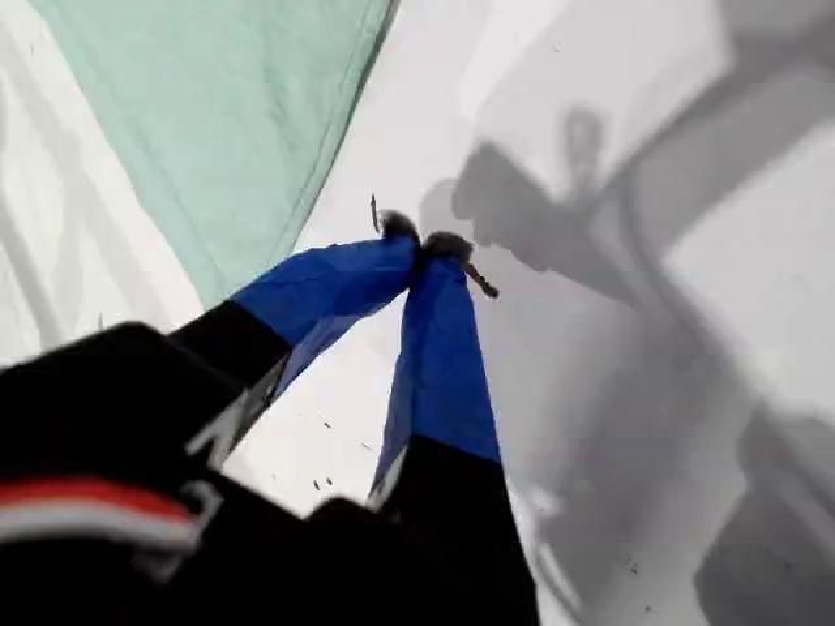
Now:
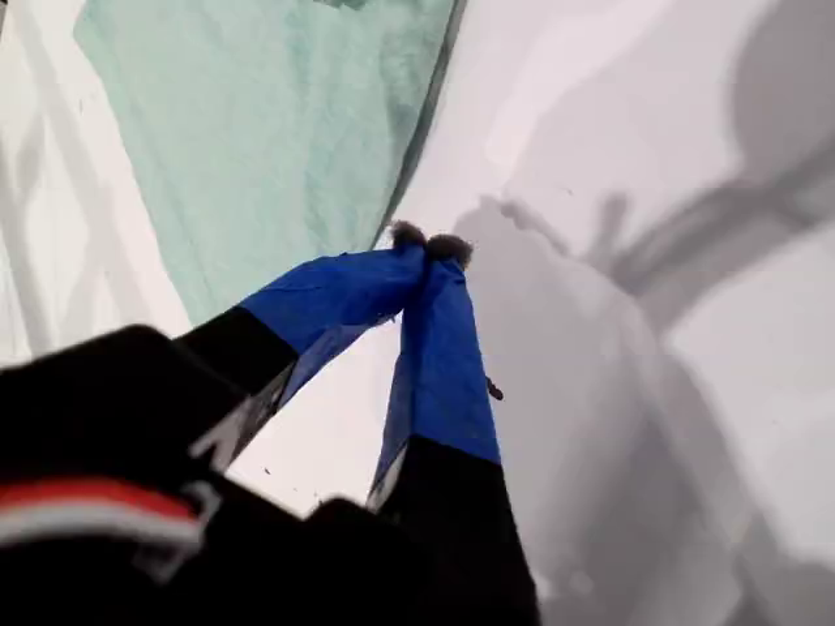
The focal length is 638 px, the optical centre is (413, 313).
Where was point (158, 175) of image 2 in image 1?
[116, 113]
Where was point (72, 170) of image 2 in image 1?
[36, 120]
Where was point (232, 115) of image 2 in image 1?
[177, 34]
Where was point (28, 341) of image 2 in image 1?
[26, 302]
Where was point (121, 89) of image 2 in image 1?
[67, 24]
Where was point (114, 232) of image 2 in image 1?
[85, 181]
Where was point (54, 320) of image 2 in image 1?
[46, 278]
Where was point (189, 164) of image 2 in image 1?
[144, 96]
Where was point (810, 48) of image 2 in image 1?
out of view
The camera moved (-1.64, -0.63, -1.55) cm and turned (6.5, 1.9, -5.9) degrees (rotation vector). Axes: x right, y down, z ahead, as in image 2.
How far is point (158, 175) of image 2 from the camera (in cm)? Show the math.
In image 1: (116, 113)
Lens distortion: small
Without the rotation = (116, 113) rotated by (-6.5, -1.9, 5.9) degrees = (118, 158)
Disparity in x = 118 − 158 = -40 px
Pixels from centre = 118 − 413 = -295 px
Depth = (focal length × move right − pixels from centre × move ahead) / disparity = (638 × (-1.64) − (-295) × (-1.55)) / (-40) = (-1046.32 − 457.25) / (-40) = -1503.57 / (-40) = 37.6 cm
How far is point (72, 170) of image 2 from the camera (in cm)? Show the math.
In image 1: (36, 120)
Lens distortion: small
Without the rotation = (36, 120) rotated by (-6.5, -1.9, 5.9) degrees = (37, 156)
Disparity in x = 37 − 72 = -35 px
Pixels from centre = 37 − 413 = -376 px
Depth = (focal length × move right − pixels from centre × move ahead) / disparity = (638 × (-1.64) − (-376) × (-1.55)) / (-35) = (-1046.32 − 582.8) / (-35) = -1629.12 / (-35) = 46.5 cm
